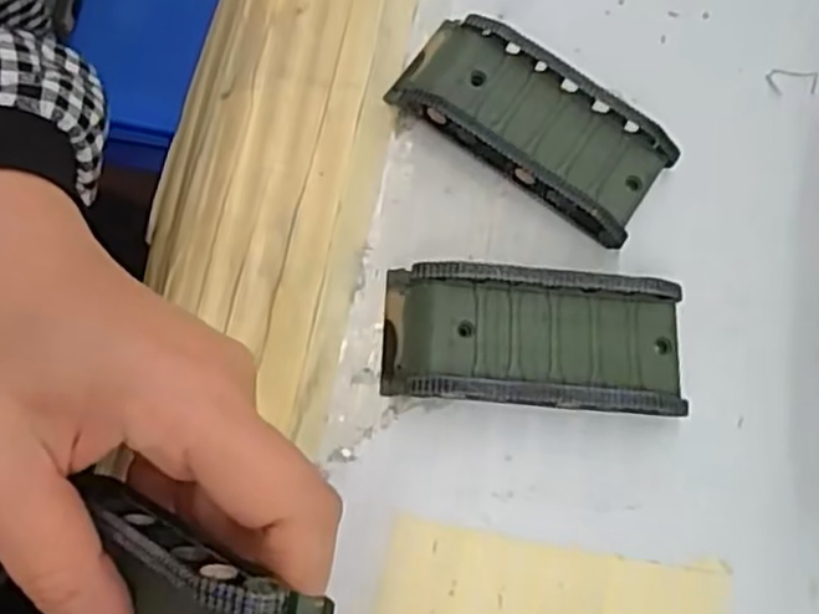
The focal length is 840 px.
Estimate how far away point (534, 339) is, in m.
0.268
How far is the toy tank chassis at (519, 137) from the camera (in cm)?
30.2
